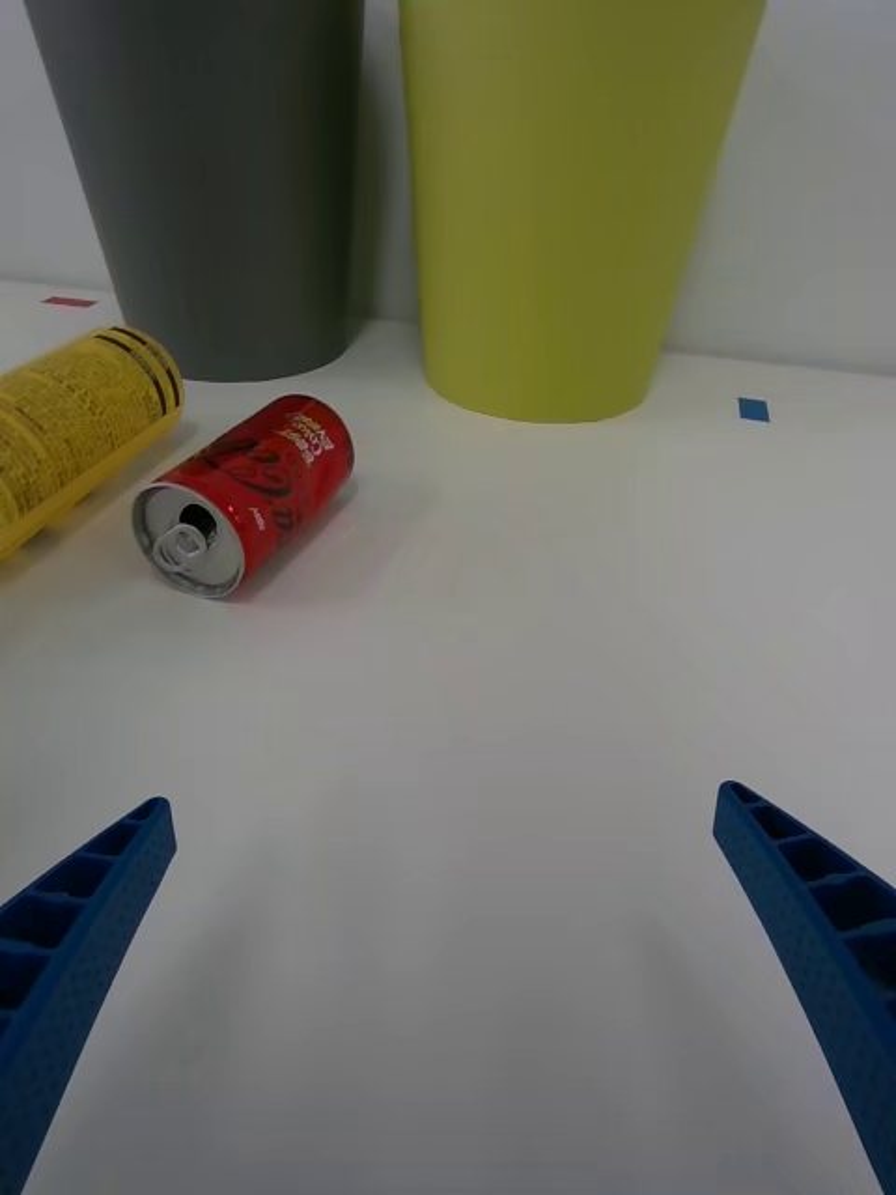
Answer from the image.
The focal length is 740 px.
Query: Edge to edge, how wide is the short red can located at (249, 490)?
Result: 52 mm
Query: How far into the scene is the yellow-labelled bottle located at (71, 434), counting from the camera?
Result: 326 mm
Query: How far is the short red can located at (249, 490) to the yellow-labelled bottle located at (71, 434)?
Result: 100 mm
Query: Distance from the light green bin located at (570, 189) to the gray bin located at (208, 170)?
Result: 203 mm
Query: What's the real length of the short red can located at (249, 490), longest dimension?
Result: 110 mm
